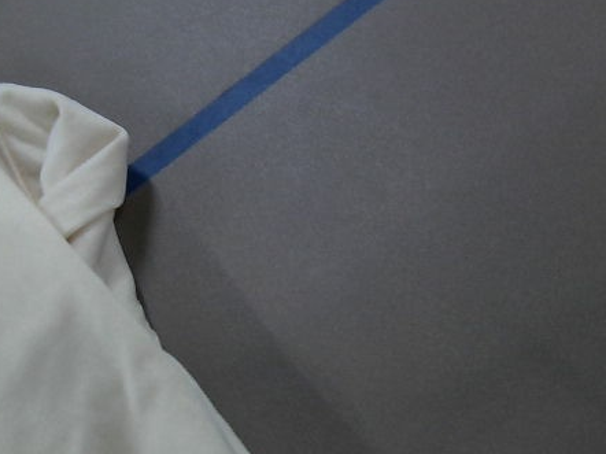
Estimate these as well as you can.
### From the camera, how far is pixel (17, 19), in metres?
~0.272 m

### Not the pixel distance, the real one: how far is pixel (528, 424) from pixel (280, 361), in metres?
~0.074 m

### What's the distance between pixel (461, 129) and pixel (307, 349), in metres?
~0.088 m

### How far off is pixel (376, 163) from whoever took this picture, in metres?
~0.214 m

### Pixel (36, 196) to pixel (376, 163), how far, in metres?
~0.118 m

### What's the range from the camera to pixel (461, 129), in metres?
~0.213 m

